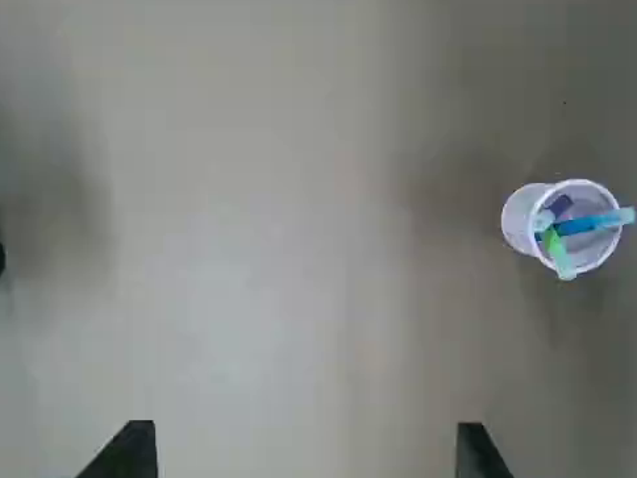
lens-to-point [404, 402] distance - 0.607 meters.
farther item, point [557, 366] vs the pink cup seen at [561, 225] - Point [557, 366].
point [180, 385] distance from viewpoint - 0.613 meters.
straight-line distance the pink cup seen at [561, 225] to point [606, 19] - 0.235 meters.
distance from point [107, 331] to point [275, 169] - 0.277 meters.
